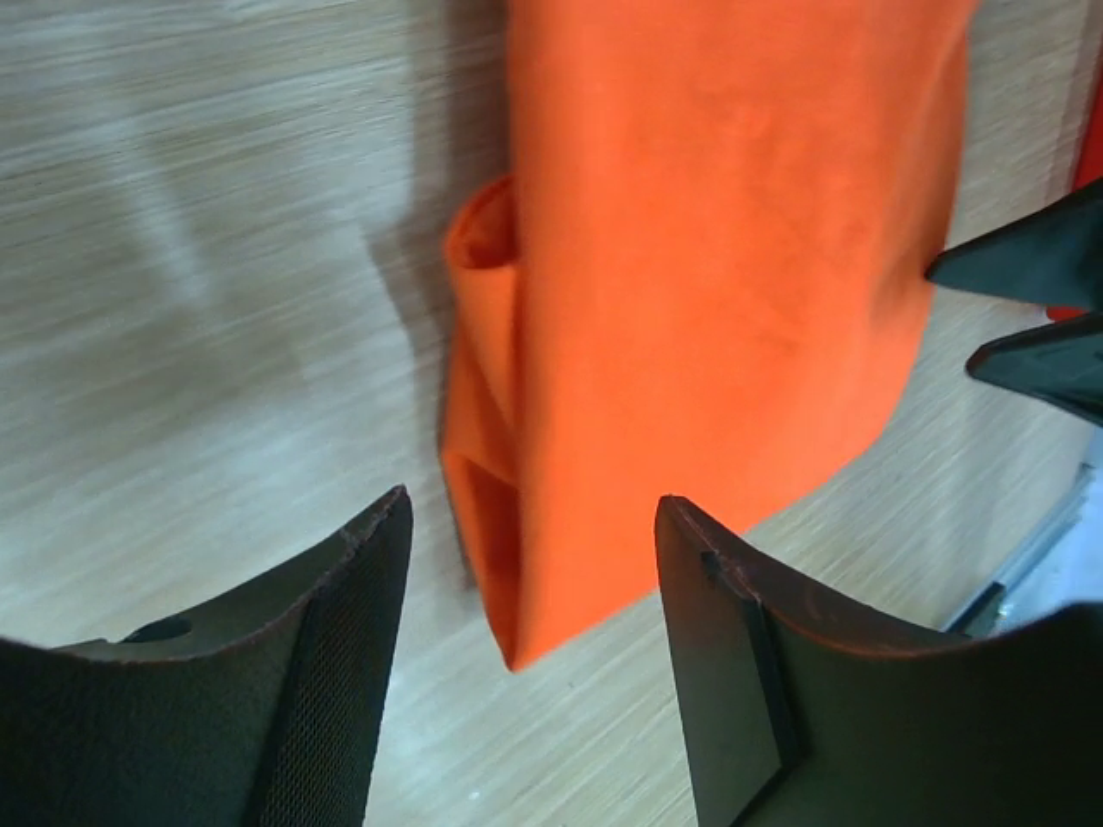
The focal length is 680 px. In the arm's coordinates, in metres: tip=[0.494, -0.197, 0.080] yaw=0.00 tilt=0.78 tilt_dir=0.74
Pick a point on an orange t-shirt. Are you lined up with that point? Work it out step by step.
Orange t-shirt: pixel (691, 288)
Spot straight below the gripper: (416, 418)
Error right in the picture ≈ 0.074 m
Error up in the picture ≈ 0.034 m
Picture right, in the arm's axes = (cos(yaw), sin(yaw)) = (cos(0.00), sin(0.00)) = (1.000, 0.000)
Picture up, in the arm's axes = (-sin(yaw), cos(yaw)) = (0.000, 1.000)
Move = error right × picture right + error up × picture up = 0.074 × (1.000, 0.000) + 0.034 × (0.000, 1.000) = (0.074, 0.034) m
Goal = tip + move = (0.494, -0.197) + (0.074, 0.034) = (0.568, -0.163) m
Distance to move = √(0.074² + 0.034²) = 0.081 m
Lined up (within 0.02 m)? 0.081 ≥ 0.02, so no
